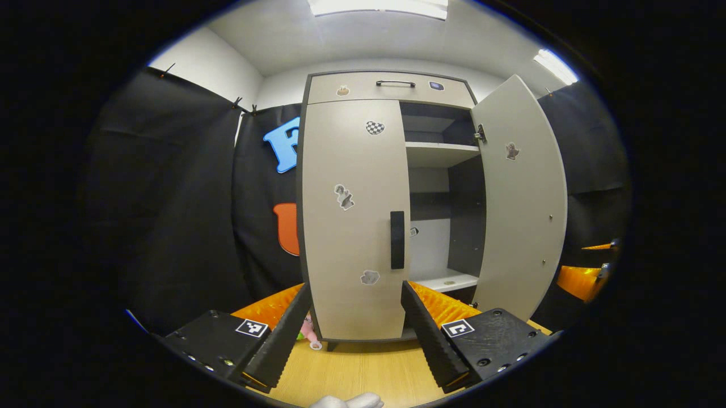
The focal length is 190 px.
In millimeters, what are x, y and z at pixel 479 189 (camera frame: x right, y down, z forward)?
(348, -56, 447)

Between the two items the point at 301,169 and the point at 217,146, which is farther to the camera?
the point at 217,146

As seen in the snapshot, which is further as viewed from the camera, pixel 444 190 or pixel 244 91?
pixel 244 91

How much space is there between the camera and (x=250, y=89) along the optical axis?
1.11m

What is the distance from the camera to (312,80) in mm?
410

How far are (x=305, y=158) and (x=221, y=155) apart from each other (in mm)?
653

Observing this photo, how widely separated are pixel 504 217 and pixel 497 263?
139mm

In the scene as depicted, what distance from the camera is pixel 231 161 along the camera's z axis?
75.8 cm

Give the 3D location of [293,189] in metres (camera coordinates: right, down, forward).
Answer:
(-0.337, -0.097, 0.868)

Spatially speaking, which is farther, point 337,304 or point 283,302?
point 337,304

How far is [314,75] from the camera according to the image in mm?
411

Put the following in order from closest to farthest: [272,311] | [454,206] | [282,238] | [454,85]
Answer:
[272,311]
[454,85]
[454,206]
[282,238]

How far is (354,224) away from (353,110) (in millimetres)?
324

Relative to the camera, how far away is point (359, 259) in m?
0.41

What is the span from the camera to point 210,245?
607 mm

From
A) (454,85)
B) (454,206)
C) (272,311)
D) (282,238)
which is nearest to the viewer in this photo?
(272,311)

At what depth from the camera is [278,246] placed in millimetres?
852

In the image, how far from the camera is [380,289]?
41.5cm

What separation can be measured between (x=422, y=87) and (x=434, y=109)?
0.282ft

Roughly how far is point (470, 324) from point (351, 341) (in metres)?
0.58

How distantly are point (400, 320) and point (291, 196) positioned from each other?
0.78 meters

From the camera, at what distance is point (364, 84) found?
40.7 centimetres

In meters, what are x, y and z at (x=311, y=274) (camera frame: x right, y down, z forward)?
(-0.123, 0.195, 0.417)
